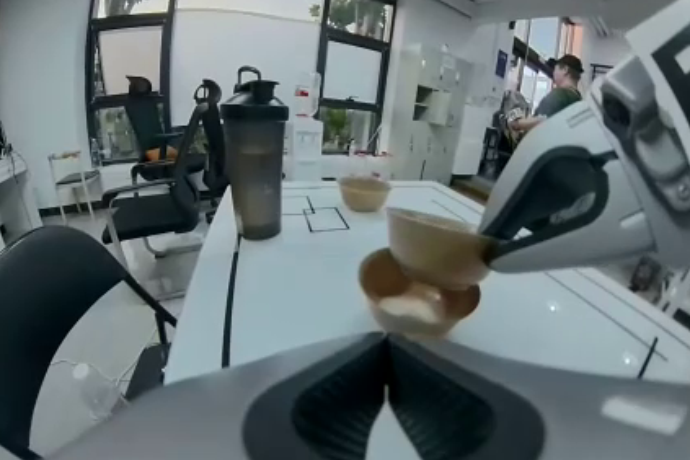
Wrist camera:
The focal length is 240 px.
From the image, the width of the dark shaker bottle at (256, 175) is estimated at 8 centimeters.
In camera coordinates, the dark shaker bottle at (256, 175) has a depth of 30 centimeters.
